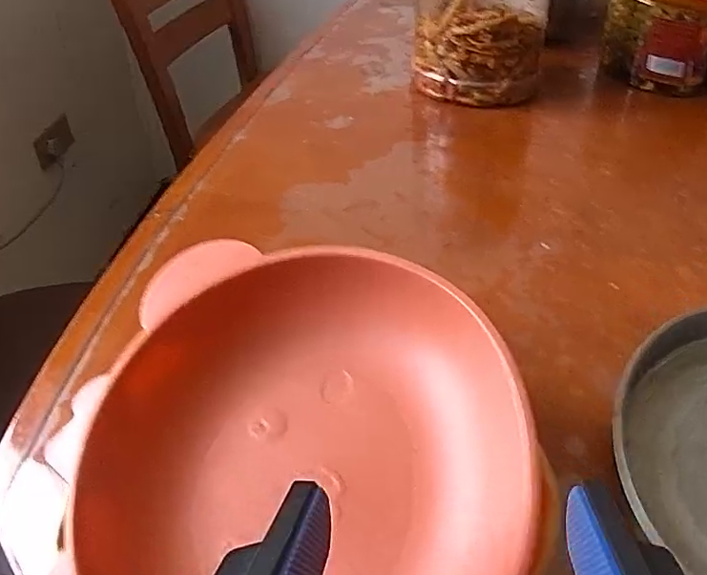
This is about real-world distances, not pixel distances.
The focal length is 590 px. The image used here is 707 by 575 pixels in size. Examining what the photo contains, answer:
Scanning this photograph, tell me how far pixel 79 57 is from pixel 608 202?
118.4cm

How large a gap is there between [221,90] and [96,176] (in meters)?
0.35

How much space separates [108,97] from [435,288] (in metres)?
1.30

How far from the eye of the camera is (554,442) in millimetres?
194

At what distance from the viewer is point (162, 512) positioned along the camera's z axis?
16.6 centimetres

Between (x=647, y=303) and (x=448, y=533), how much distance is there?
15.3 centimetres

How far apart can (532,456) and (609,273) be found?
0.472 feet

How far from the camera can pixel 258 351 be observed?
198 millimetres

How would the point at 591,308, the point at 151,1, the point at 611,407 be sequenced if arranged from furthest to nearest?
1. the point at 151,1
2. the point at 591,308
3. the point at 611,407

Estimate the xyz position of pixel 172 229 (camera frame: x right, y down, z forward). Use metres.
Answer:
(-0.100, -0.032, 0.311)

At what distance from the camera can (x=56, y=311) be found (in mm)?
725

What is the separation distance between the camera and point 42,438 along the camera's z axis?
21.4 cm

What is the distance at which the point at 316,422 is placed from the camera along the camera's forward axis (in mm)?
184

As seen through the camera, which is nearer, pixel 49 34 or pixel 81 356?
pixel 81 356

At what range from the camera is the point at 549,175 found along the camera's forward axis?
0.33 meters

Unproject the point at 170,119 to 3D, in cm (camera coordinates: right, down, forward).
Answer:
(-33.8, -30.3, 99.8)

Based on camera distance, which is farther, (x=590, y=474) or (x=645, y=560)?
(x=590, y=474)

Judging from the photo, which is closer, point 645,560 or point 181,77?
point 645,560

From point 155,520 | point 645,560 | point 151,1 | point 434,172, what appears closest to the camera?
point 645,560

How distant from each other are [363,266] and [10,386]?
63.3 centimetres

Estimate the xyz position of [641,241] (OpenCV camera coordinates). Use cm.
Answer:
(14.7, -2.6, 27.6)

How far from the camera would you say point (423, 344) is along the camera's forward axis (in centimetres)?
18.7

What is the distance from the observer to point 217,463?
0.18m
